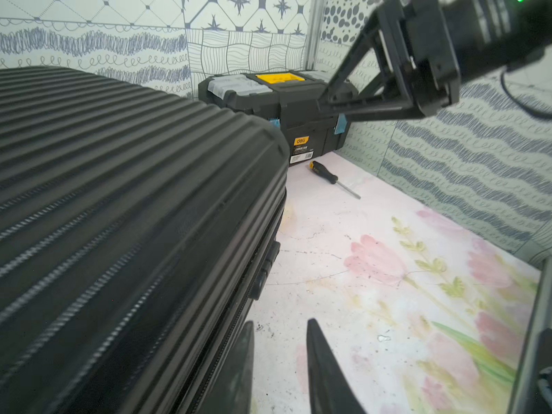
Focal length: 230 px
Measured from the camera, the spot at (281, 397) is 26.4 centimeters away.
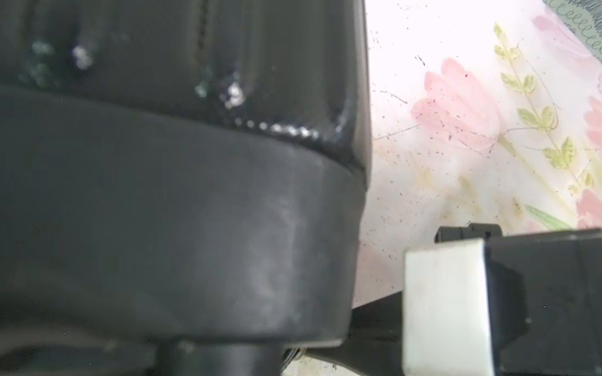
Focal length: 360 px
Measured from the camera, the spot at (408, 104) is 35.0 centimeters away.
